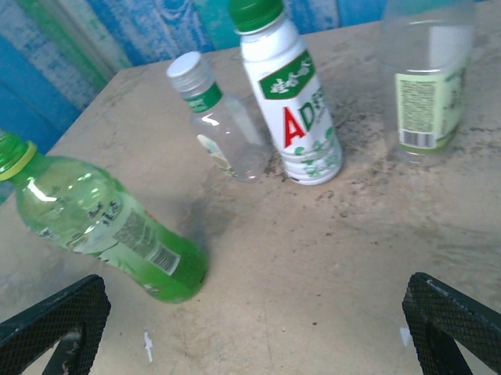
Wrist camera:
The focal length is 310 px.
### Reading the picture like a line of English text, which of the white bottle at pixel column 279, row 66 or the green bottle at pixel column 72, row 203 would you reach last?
The white bottle

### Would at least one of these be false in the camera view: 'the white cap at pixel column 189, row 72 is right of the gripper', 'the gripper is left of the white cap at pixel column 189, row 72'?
Yes

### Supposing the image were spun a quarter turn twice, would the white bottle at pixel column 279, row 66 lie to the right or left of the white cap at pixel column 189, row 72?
Left

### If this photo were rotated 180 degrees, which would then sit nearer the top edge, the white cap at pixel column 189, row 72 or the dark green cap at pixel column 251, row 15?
The white cap

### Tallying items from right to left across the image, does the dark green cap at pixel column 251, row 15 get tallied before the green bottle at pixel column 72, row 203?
Yes

